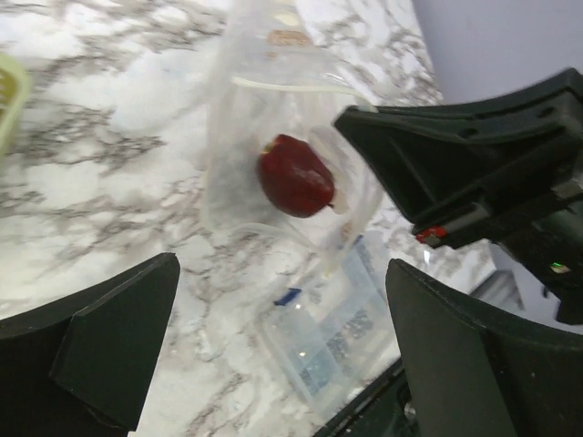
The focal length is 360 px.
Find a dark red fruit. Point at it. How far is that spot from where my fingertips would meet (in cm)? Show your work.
Where the fingertips would meet: at (278, 267), depth ≈ 14.9 cm
Dark red fruit: at (296, 181), depth ≈ 34.1 cm
Ahead = object depth − fingertip depth = 34.1 − 14.9 = 19.2 cm
Right of the fingertips ≈ 0.9 cm
Down from the fingertips ≈ -5.8 cm
Straight-line distance = √(ahead² + right² + down²) = √(19.2² + 0.9² + (-5.8)²) = 20.1 cm
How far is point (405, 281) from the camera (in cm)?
12.2
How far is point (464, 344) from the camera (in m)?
0.080
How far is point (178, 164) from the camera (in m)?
0.377
